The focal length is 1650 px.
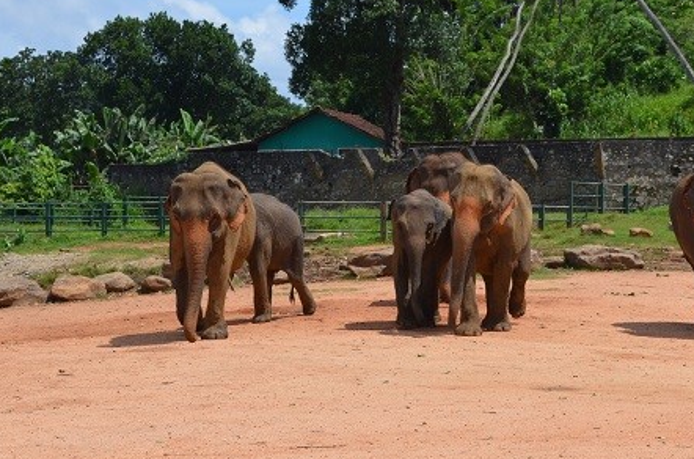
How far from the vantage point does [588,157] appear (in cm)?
4101

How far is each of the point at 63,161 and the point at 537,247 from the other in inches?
915

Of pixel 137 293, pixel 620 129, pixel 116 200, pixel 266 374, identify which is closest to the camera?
pixel 266 374

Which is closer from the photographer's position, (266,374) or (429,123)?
(266,374)

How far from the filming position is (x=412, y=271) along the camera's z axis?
18522 millimetres

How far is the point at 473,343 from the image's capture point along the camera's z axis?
17.0m

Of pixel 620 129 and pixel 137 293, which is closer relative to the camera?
pixel 137 293

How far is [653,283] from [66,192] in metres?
25.9

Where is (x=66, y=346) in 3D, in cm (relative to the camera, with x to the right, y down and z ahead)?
(-307, 128, 1823)

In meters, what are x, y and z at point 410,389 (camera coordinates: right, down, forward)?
(0.53, 1.33, 13.79)

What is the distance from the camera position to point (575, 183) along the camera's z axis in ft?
127

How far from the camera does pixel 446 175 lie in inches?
826

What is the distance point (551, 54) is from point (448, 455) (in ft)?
148

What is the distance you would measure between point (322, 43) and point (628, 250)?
21.5 m

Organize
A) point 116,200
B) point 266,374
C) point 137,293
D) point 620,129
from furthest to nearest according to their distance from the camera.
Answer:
point 620,129
point 116,200
point 137,293
point 266,374

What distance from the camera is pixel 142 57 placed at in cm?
7439

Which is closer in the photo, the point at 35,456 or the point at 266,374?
the point at 35,456

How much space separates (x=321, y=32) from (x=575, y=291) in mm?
25795

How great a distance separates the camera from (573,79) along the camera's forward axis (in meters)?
54.0

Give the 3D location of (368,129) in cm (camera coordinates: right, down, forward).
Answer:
(72, -337, 5582)

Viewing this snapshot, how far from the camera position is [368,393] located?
44.6 feet

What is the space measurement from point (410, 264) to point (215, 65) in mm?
56845

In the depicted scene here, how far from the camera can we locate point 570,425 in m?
12.0
